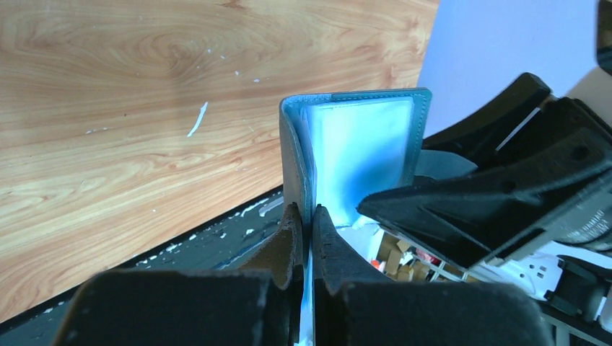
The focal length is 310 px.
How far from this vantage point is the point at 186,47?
0.232 meters

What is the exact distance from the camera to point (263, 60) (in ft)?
0.980

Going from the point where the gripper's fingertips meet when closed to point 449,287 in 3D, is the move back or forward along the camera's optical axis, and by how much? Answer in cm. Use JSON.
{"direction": "back", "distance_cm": 11.6}

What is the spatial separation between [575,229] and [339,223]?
134 millimetres

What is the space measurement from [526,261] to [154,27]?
0.513 metres

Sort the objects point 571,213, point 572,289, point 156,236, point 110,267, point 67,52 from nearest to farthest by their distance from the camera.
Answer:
point 571,213 < point 67,52 < point 110,267 < point 156,236 < point 572,289

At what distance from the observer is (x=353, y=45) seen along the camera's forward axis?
1.351ft

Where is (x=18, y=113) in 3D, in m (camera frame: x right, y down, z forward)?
(-0.162, -0.035, 0.170)

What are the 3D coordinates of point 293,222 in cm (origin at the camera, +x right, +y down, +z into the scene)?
(-0.7, 1.7, 11.7)

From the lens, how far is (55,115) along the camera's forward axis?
183mm

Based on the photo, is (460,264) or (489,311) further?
(460,264)

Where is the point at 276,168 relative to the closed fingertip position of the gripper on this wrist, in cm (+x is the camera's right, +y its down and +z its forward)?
(-4.2, -2.7, 23.3)

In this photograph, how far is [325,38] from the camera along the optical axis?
1.186 feet

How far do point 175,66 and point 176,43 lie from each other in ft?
0.053

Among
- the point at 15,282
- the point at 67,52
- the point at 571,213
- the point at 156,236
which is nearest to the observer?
the point at 571,213

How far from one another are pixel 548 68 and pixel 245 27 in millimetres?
585

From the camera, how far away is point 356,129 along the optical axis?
0.181 metres

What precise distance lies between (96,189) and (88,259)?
0.058m

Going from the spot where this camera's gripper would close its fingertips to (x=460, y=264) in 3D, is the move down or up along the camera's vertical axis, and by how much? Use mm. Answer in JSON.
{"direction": "down", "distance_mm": 38}

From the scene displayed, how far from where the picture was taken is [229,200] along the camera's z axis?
0.336 meters

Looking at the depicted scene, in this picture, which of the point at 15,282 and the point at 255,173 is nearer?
the point at 15,282

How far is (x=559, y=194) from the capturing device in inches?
5.95

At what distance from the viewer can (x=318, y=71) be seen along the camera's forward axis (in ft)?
1.231

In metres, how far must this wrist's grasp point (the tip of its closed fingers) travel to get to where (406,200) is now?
0.063

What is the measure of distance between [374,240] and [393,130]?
75.2cm

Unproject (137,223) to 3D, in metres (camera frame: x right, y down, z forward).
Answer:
(-0.144, 0.039, 0.256)

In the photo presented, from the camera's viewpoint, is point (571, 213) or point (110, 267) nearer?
point (571, 213)
